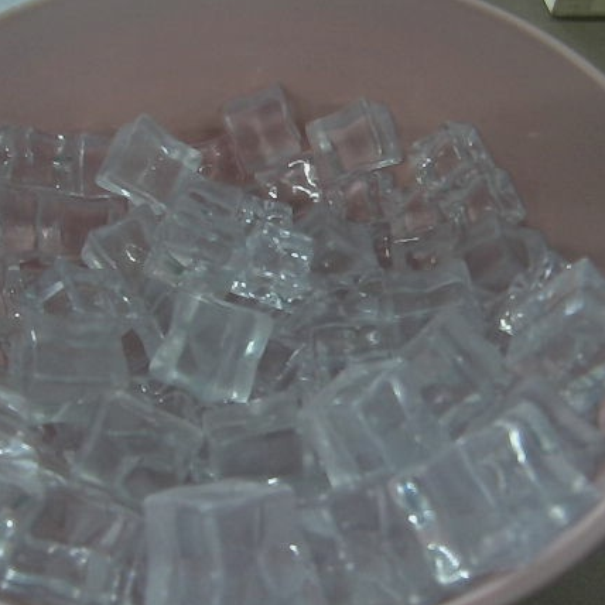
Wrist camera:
What's the minimum gripper opening that fits around the ice at x=147, y=164? Use meters. Reply in plain English.
That'd be about 0.024 m.
Report the point-to-point distance between the pink bowl at x=166, y=43 and the ice at x=147, y=164. Use meters. Reply in plain English.
Straight line: 0.044 m.
